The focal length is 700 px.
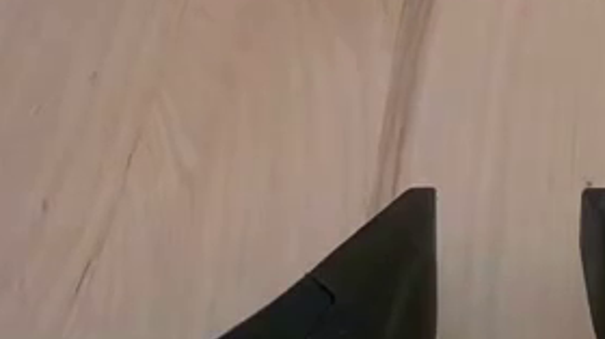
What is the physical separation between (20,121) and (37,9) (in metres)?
0.027

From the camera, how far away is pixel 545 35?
0.141m

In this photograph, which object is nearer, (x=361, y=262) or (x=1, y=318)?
(x=361, y=262)

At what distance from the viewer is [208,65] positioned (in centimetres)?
15.0

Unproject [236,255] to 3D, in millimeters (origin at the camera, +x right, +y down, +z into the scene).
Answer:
(-11, 15, 133)

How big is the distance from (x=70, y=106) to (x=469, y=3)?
0.084m

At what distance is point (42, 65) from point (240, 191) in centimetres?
5.2

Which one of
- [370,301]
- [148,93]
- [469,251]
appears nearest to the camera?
[370,301]

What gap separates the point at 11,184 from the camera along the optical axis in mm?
145

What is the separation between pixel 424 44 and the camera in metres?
0.144

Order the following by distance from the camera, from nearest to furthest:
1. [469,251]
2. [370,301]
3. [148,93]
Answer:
[370,301], [469,251], [148,93]

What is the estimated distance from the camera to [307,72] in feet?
0.477

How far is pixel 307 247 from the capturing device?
0.131 m

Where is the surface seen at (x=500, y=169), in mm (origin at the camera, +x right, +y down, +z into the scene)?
(38, 0, 131)

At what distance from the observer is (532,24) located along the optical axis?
142mm

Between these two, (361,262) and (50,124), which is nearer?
(361,262)

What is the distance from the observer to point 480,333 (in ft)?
0.394

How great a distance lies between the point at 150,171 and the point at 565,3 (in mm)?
92

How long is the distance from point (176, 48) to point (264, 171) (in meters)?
0.035

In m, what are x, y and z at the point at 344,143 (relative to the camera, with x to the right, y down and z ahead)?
(0.009, -0.005, 0.138)

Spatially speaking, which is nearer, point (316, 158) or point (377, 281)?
point (377, 281)

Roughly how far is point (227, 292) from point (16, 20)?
0.077 meters

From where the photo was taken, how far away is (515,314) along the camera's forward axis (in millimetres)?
120
